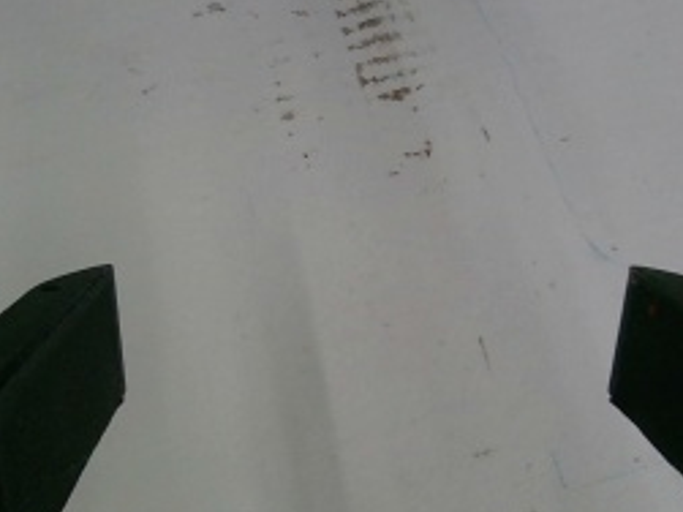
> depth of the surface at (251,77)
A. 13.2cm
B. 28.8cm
B.
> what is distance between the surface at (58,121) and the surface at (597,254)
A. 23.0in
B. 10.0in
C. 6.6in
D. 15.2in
B.
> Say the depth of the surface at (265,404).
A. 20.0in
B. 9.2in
B.
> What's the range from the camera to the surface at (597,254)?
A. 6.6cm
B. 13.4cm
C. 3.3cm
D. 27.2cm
D.
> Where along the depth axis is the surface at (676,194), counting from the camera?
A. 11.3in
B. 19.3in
A.
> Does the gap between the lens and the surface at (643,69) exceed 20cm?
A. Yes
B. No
A.
